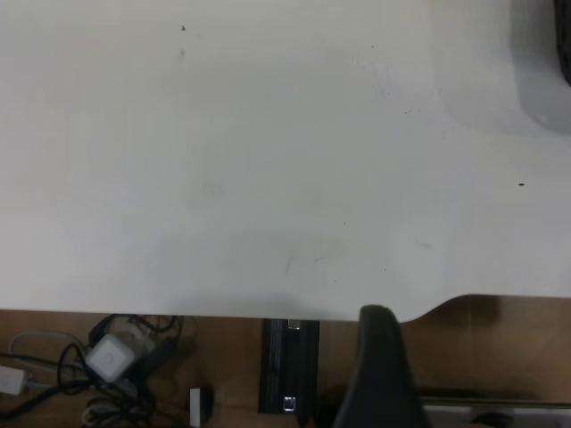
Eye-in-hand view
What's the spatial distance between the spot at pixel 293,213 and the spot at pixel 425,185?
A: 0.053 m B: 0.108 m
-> B
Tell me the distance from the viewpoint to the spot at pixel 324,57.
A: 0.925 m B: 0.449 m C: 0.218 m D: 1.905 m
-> B
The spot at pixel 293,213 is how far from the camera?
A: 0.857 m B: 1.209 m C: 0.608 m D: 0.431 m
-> D
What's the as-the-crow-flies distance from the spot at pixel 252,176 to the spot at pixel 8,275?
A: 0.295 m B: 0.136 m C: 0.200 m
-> C
